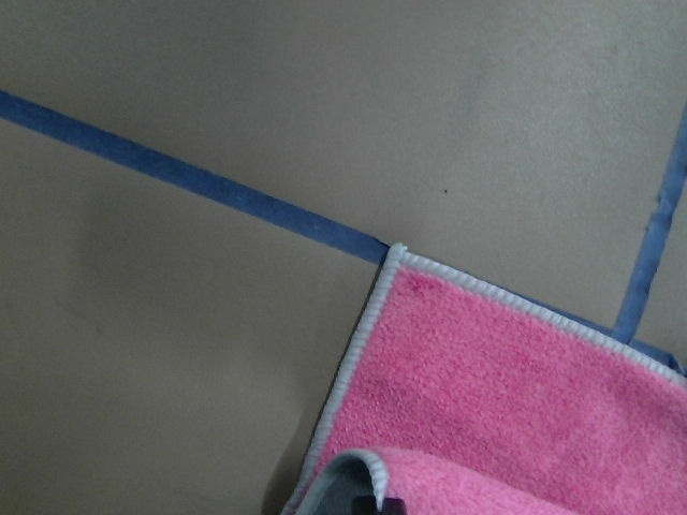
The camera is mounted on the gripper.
> Where along the depth axis is the spot at 188,317, counting from the camera (mm)? A rough figure will do. Don't use digits.
two hundred millimetres
> Need depth of the spot at 368,219 from the camera. In mm, please. A rough figure will do. Don't use digits.
two hundred six millimetres
> How far is the spot at 399,304 from me, looking through this camera (mm)? A rough figure will do. Don't use digits.
two hundred three millimetres
